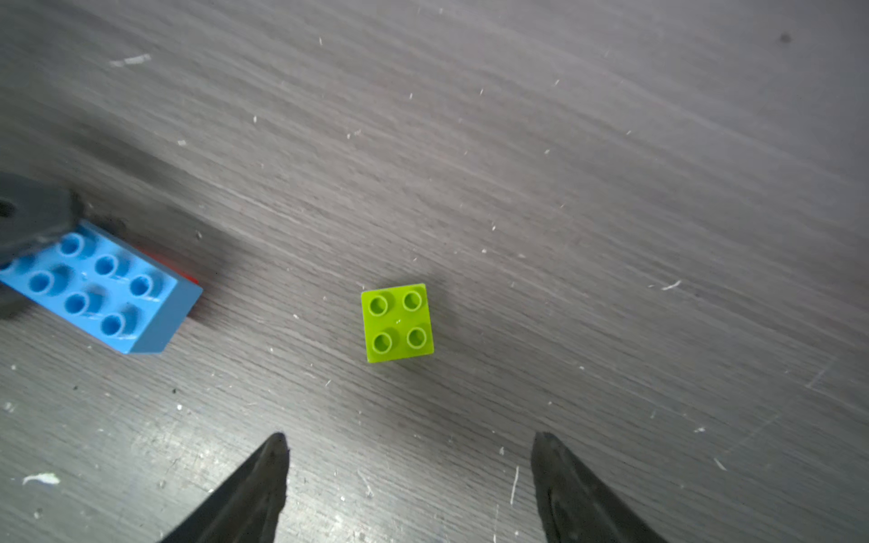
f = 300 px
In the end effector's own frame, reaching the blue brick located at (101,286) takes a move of 0.134 metres to the left, 0.027 metres up and 0.046 metres forward.
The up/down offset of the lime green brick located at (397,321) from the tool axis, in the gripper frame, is 0.008 metres up.
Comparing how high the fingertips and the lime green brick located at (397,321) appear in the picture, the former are lower.
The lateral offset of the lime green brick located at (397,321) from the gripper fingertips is 0.012 metres to the left.
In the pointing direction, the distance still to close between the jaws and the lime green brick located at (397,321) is 0.052 metres.
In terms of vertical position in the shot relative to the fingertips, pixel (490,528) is further down.
